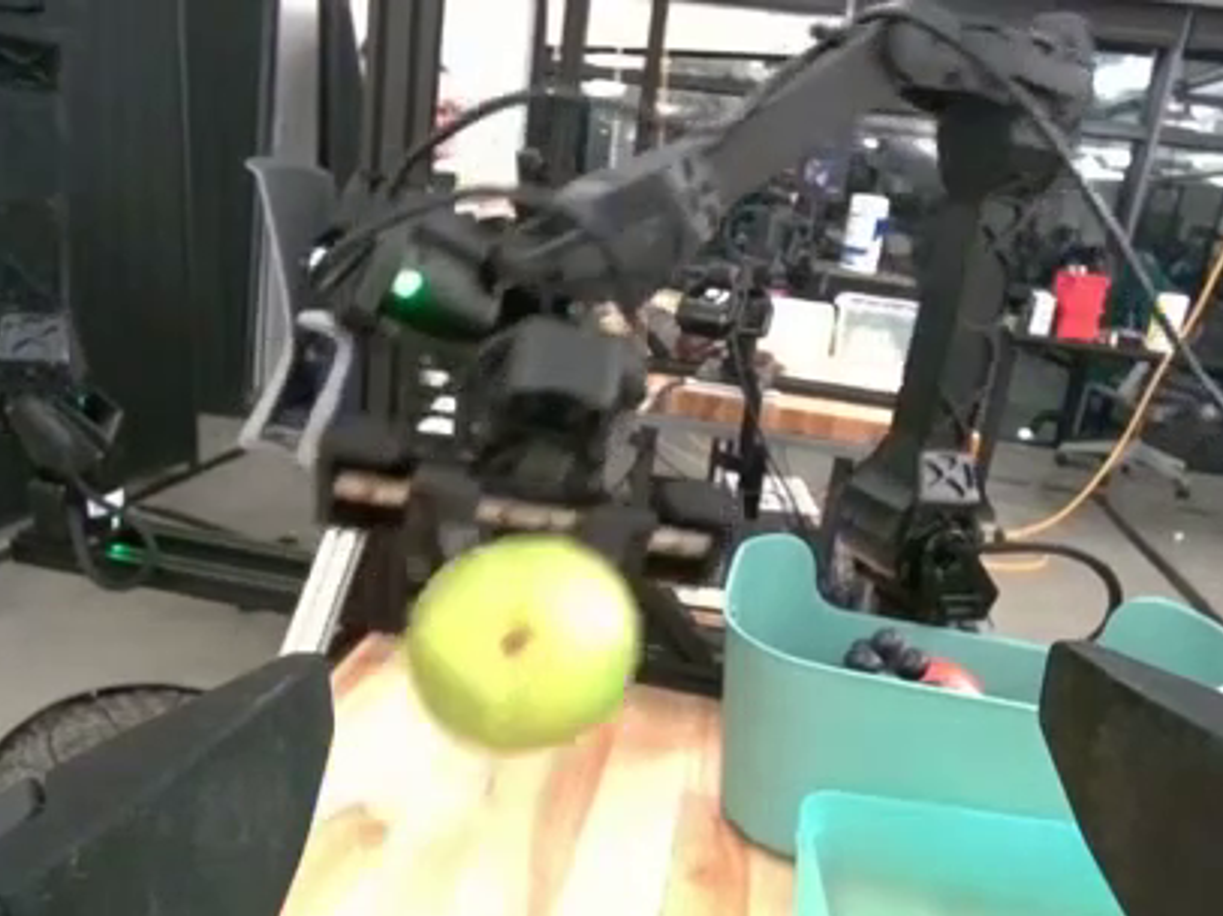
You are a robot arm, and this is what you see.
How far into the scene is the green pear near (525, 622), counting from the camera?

It's about 334mm away.

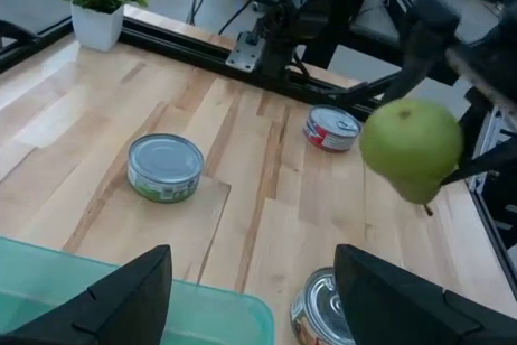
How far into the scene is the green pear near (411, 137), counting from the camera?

It's about 265mm away.

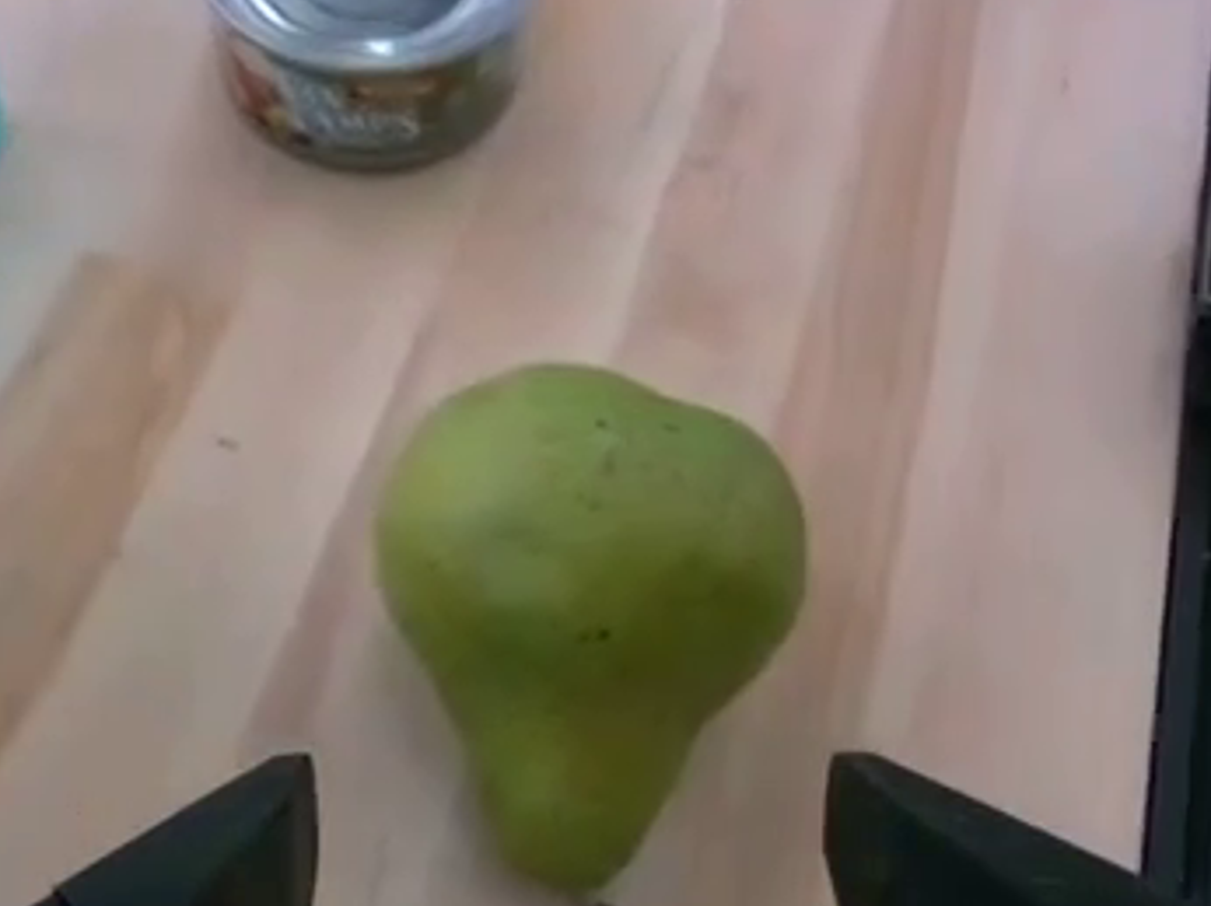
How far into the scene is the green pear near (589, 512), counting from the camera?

It's about 182mm away.

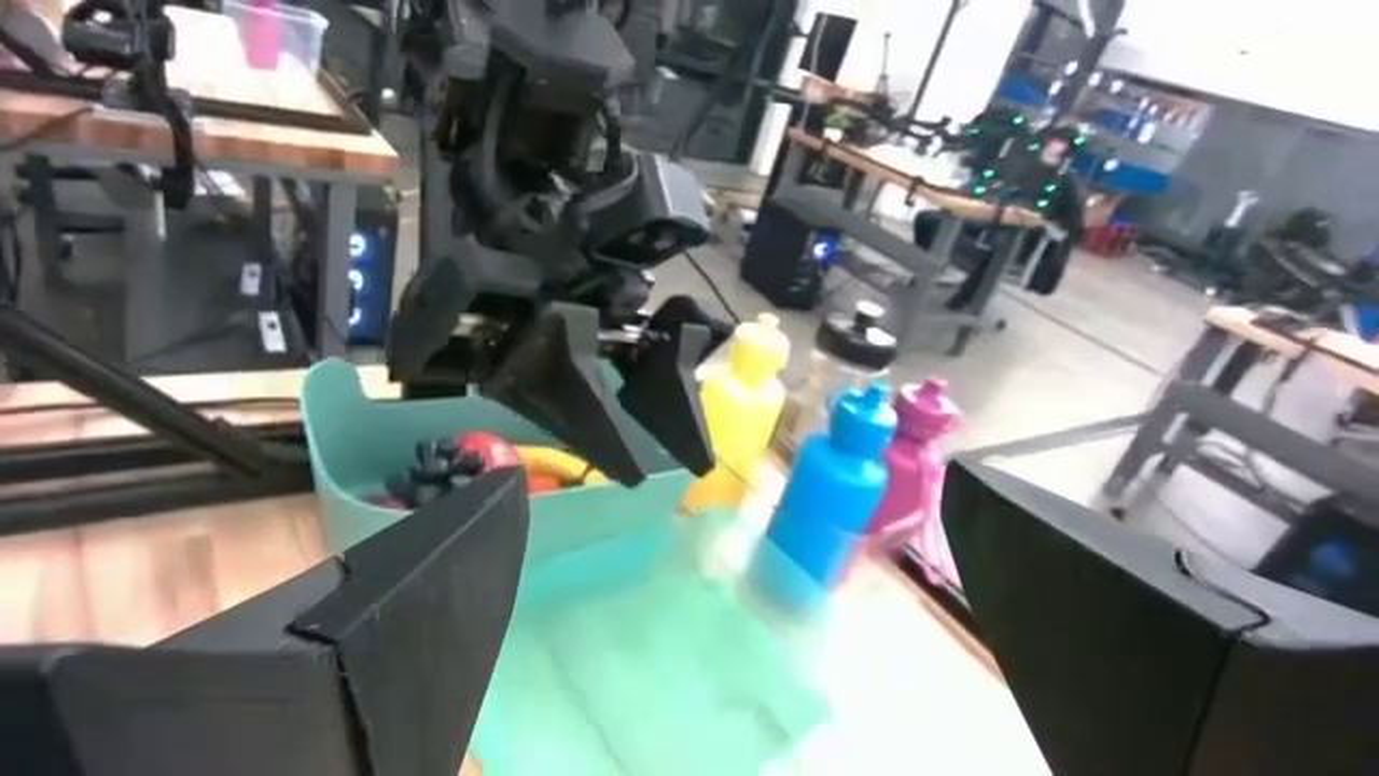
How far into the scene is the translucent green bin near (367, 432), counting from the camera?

It's about 539mm away.

